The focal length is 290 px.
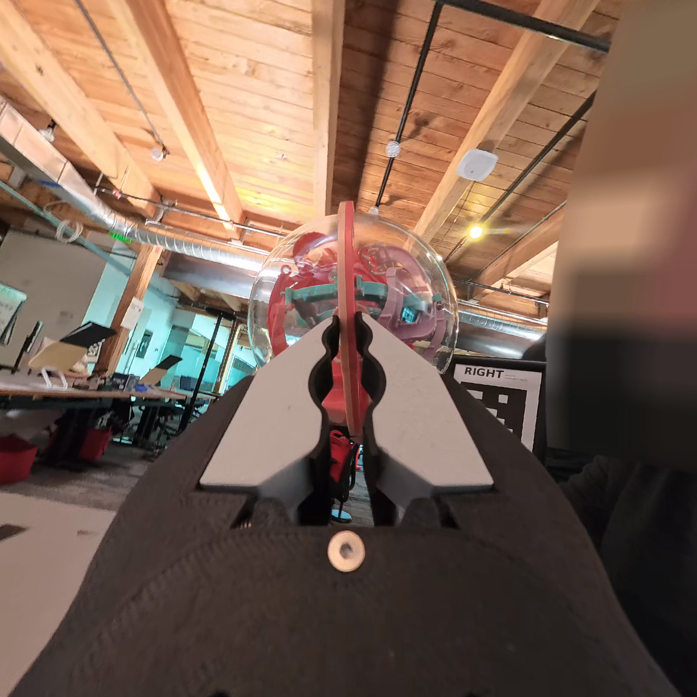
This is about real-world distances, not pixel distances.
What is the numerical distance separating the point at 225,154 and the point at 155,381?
8.983 ft

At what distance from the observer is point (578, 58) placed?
1.877 metres

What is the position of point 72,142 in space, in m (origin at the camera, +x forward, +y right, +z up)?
(3.561, -3.367, 2.505)

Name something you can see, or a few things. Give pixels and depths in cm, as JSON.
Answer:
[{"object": "wood ceiling", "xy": [264, 94], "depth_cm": 251.5}]

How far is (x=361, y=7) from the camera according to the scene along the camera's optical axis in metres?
1.842

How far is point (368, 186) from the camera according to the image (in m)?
3.284

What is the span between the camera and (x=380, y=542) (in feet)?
0.165

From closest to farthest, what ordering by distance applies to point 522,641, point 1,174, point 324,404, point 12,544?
1. point 522,641
2. point 324,404
3. point 12,544
4. point 1,174

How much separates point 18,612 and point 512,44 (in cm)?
311.5

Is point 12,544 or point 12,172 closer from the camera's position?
point 12,544

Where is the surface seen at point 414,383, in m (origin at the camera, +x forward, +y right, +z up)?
(0.091, 0.021, -0.011)

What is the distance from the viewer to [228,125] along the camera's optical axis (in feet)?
9.535

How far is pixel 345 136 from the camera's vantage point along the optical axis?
9.014 feet

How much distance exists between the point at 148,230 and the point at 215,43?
254.9 cm

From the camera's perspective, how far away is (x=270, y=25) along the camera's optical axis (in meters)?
2.035

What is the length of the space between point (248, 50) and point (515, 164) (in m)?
2.389

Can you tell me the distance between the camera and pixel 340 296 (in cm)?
13.5

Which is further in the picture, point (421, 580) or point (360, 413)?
point (360, 413)
